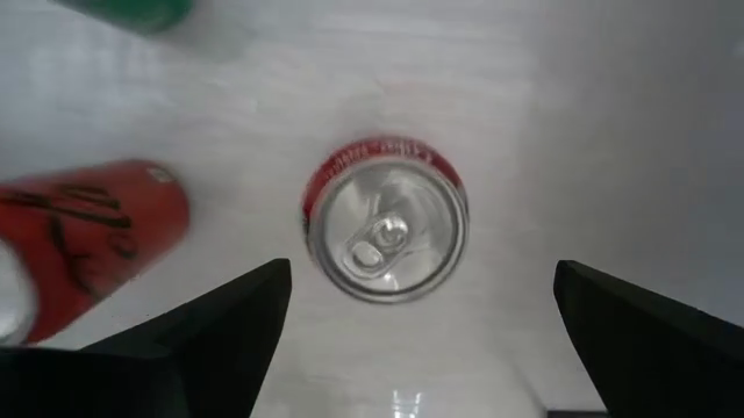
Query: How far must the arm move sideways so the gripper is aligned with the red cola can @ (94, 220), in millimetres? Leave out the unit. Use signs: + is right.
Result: -129
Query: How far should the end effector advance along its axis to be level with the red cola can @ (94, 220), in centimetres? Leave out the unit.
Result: 5.0
